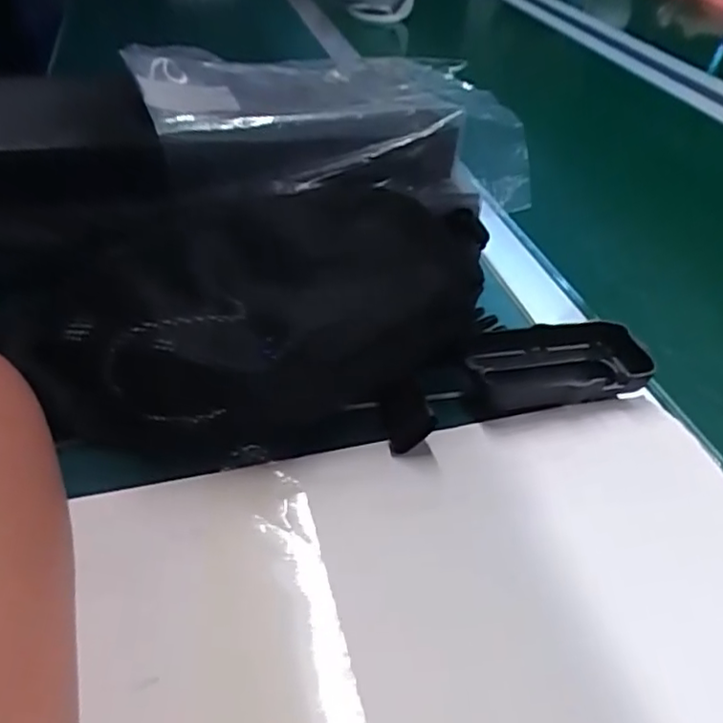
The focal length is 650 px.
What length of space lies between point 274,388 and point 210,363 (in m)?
0.03

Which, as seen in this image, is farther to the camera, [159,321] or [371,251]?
[371,251]

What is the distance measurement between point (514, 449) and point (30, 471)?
22.9 centimetres

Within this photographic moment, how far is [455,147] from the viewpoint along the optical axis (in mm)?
429

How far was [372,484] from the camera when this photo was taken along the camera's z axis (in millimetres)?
322

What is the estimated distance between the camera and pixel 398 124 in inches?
16.38

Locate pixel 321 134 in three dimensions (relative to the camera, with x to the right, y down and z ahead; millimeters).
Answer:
(-24, -140, 400)

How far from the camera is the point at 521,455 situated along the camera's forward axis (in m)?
0.34

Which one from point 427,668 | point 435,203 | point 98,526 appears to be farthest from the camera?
point 435,203

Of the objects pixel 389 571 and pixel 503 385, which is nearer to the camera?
pixel 389 571

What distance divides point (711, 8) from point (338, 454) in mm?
1508

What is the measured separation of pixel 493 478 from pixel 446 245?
0.520 ft

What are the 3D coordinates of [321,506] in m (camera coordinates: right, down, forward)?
(-0.019, 0.070, 0.313)

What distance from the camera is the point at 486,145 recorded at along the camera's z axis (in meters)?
0.43

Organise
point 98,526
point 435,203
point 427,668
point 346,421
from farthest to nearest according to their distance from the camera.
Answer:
point 435,203 → point 346,421 → point 98,526 → point 427,668

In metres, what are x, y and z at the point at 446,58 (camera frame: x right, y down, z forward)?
(0.065, -0.233, 0.499)

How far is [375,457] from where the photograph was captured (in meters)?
0.33

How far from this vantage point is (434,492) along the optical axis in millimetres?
318

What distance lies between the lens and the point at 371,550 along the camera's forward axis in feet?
0.97

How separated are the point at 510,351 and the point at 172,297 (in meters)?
0.20

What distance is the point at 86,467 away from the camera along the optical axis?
0.31 metres

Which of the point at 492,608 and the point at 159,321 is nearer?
the point at 492,608
